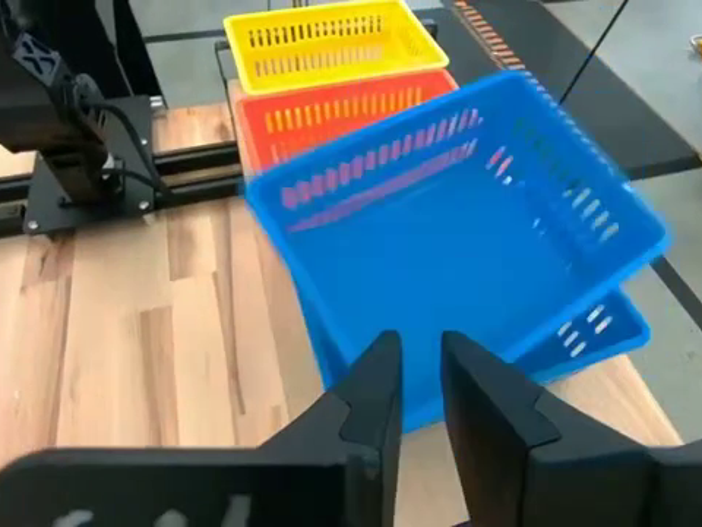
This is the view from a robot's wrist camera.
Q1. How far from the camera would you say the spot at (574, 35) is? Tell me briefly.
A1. 2.408 meters.

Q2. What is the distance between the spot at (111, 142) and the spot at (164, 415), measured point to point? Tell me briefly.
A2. roughly 0.338 meters

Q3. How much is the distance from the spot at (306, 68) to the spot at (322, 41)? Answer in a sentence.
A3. It's about 0.026 meters.

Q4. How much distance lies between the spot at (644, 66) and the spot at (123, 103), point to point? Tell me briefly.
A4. Best guess: 2.492 meters.

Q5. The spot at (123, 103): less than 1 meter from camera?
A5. Yes.

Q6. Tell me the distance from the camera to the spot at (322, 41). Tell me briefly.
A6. Roughly 0.414 meters from the viewpoint.

